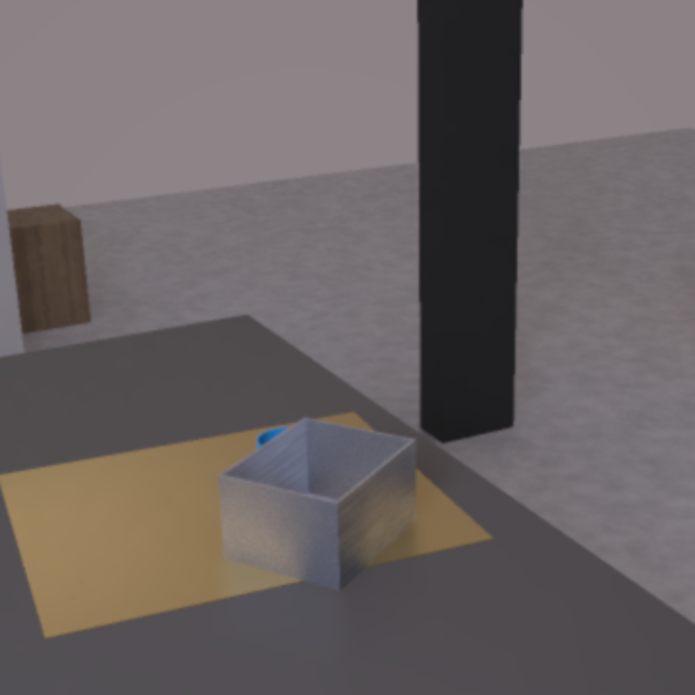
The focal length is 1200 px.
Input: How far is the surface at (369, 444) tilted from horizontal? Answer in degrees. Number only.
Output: 90
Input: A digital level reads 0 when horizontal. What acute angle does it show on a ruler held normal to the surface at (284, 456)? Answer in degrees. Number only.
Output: 0
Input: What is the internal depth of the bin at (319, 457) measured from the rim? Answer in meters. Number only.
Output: 0.070
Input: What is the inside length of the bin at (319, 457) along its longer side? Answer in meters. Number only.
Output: 0.124
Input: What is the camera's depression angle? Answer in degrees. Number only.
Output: 19
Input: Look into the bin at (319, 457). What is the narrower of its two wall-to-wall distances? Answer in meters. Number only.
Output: 0.102
